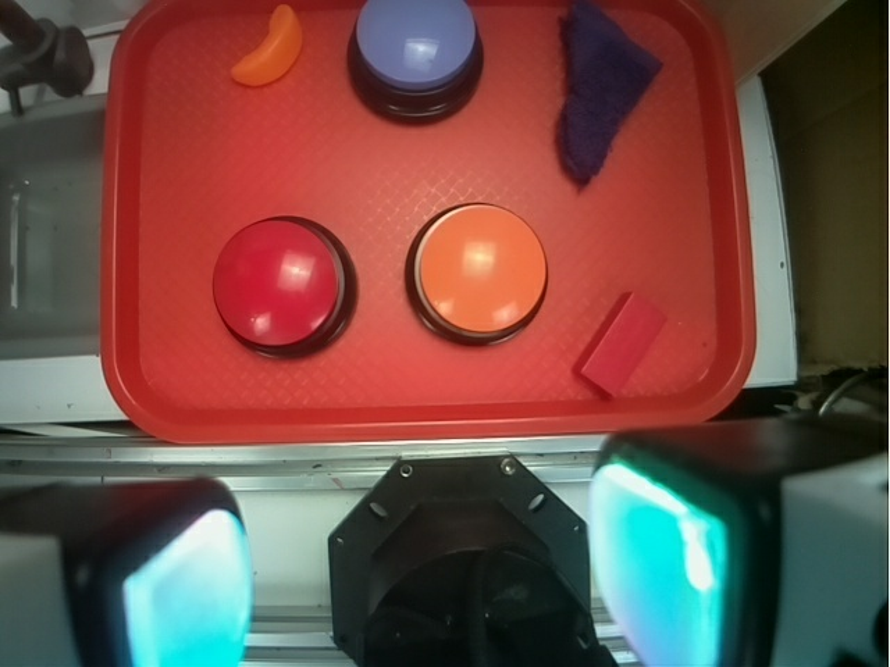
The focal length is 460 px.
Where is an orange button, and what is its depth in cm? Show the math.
Location: (477, 270)
Opposite edges: (480, 204), (480, 342)
Size in pixels = 342 - 204 = 138 px
True size ≈ 7.9 cm
Distance = focal length * true size / size in pixels = 460 * 7.9 / 138 = 26.3 cm
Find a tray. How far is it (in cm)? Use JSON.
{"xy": [377, 377], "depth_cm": 29.2}
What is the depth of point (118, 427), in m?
0.290
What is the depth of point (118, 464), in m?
0.288
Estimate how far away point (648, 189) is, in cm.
29.5
